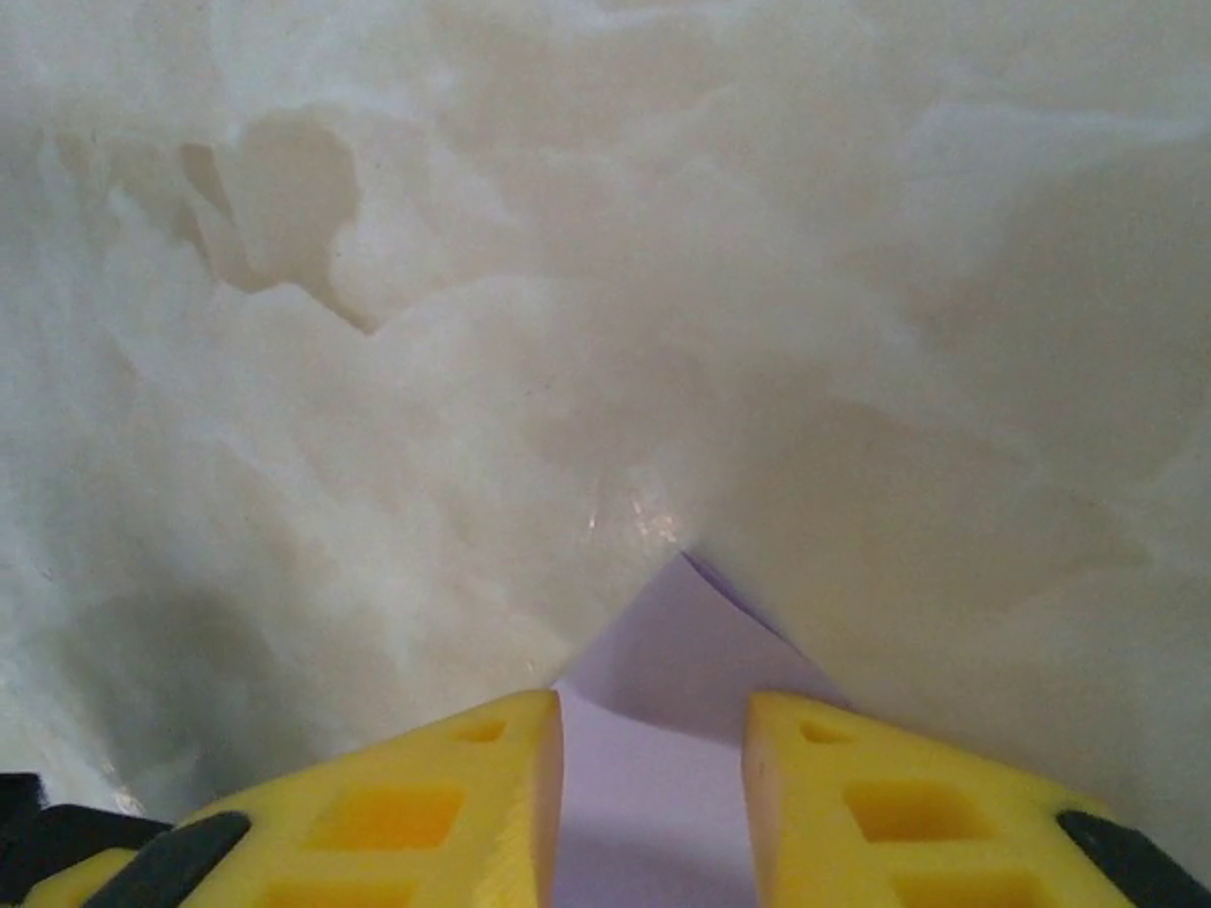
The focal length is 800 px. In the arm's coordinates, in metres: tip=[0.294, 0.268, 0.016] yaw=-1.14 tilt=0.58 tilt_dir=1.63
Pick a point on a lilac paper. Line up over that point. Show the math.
Lilac paper: at (654, 695)
Where the gripper would land: (683, 704)
Gap right in the picture ≈ -0.003 m
Gap up in the picture ≈ 0.000 m
Picture right, in the arm's axes = (cos(yaw), sin(yaw)) = (cos(-1.14), sin(-1.14)) = (0.418, -0.909)
Picture up, in the arm's axes = (-sin(yaw), cos(yaw)) = (0.909, 0.418)
Move = gap right · picture right + gap up · picture up = -0.003 · (0.418, -0.909) + 0.000 · (0.909, 0.418) = (-0.001, 0.003) m
Target = tip + move = (0.294, 0.268) + (-0.001, 0.003) = (0.293, 0.271) m
Length of the move = √((-0.001)² + 0.003²) = 0.003 m
Lined up before moving (within 0.02 m)? 0.003 < 0.02, so yes
